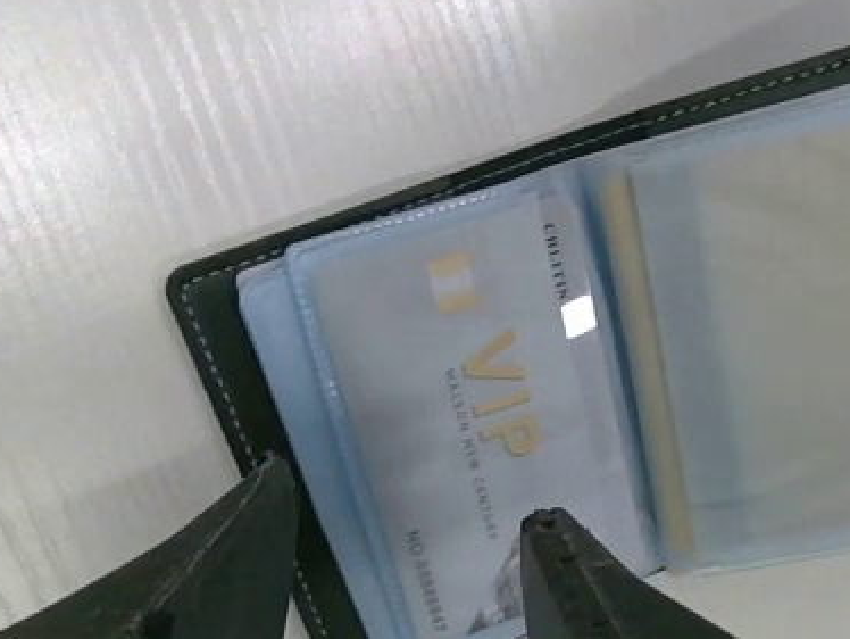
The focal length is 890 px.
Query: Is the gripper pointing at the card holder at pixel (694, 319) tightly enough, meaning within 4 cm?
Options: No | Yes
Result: No
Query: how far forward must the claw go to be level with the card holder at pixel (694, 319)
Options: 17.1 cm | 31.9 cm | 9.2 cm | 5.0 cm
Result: 5.0 cm
